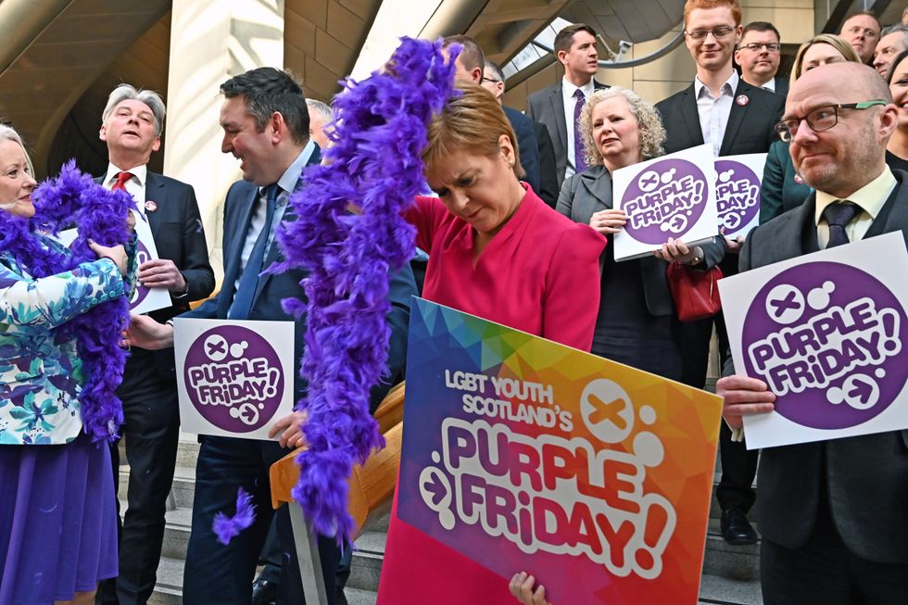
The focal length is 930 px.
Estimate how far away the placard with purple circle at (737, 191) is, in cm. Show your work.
Endpoints: (737, 155), (742, 238)
Physical span ~ 33.9 cm
Span in the image = sqrt((742 - 737)**2 + (238 - 155)**2) = 83 px
Distance from the camera = focal length * physical span / span in the image = 930 * 33.9 / 83 = 379.8 cm
